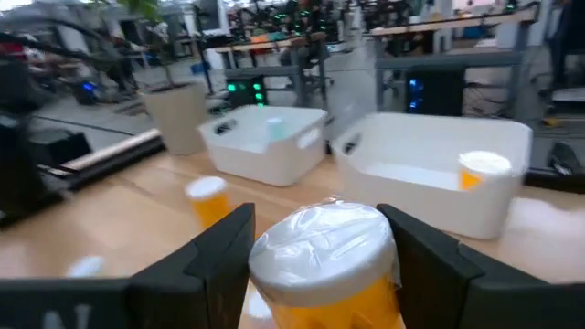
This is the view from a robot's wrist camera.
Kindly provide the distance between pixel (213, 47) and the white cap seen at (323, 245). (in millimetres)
4085 millimetres.
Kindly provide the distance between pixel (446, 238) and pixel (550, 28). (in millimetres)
3667 millimetres.
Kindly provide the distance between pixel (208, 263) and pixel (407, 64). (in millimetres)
2864 millimetres.
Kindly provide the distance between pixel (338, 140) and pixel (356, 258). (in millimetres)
311 millimetres.
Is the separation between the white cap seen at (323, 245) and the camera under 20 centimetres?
Yes.
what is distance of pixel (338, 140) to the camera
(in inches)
15 inches.
